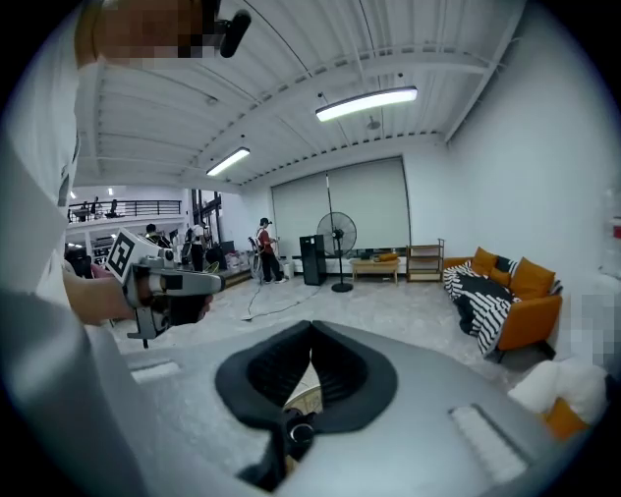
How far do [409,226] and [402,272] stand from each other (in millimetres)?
1025

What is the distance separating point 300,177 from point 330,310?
3.310 meters

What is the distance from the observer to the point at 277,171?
385.8 cm

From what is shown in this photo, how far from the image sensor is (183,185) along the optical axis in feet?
9.153

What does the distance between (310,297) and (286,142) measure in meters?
2.999

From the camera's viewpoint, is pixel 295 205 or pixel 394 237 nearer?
pixel 394 237

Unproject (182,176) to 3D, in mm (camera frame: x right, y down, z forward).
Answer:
(-3080, -1733, 2689)

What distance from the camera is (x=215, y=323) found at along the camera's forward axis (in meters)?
1.846

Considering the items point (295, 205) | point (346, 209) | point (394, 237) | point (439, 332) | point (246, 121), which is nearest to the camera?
point (439, 332)

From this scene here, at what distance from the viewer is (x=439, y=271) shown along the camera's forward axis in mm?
2369

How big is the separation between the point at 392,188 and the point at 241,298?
399.5cm

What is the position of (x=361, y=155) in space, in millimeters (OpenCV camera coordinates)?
(1118, -2060, 2870)

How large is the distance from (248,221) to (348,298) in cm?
396.2

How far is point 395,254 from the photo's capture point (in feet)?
8.741

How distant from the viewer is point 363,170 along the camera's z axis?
3.103 m

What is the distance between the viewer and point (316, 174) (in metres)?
3.576

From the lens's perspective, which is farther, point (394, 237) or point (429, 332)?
point (394, 237)

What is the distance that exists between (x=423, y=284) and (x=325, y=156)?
11.472ft

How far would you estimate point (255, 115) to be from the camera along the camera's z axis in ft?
4.943

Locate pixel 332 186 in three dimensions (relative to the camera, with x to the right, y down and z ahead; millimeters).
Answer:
(545, -1544, 3474)

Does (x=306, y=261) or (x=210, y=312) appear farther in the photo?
(x=306, y=261)

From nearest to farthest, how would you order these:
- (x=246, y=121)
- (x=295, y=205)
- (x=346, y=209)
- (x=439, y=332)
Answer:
1. (x=439, y=332)
2. (x=246, y=121)
3. (x=346, y=209)
4. (x=295, y=205)

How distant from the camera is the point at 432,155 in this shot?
2.235 m
